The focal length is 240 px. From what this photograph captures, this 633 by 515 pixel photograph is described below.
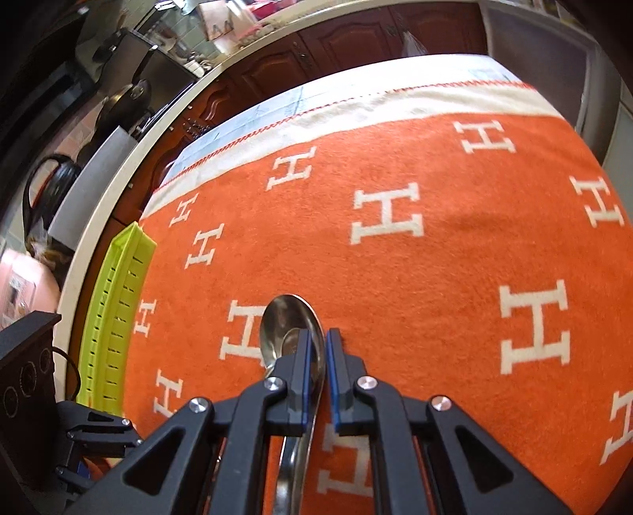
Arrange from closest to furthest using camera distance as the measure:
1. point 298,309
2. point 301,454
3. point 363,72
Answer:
point 301,454
point 298,309
point 363,72

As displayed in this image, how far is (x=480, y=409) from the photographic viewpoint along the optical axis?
3.15 inches

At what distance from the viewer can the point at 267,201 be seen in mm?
203

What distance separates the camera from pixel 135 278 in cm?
25.0

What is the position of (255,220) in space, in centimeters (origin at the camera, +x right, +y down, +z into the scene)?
(-5.3, -4.5, 19.8)

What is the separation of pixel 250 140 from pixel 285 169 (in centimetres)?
12.1

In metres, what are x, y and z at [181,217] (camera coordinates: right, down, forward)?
(-0.177, -0.072, 0.274)

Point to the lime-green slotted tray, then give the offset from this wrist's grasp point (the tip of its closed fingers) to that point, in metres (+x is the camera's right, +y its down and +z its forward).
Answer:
(118, 317), offset (-0.244, 0.018, 0.089)

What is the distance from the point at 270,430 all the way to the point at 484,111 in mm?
272

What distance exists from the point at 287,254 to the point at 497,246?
5.31 inches

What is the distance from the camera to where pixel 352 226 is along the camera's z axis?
15.3 centimetres

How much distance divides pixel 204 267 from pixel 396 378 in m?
0.18

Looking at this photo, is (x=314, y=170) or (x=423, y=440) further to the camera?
(x=314, y=170)

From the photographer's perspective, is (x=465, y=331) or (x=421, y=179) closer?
(x=465, y=331)

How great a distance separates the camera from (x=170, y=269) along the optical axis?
0.769ft

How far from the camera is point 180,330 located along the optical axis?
0.612ft

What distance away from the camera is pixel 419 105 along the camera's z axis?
0.18 metres

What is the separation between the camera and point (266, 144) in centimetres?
25.4

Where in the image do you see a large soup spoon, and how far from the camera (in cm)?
[291,328], 13.5 cm
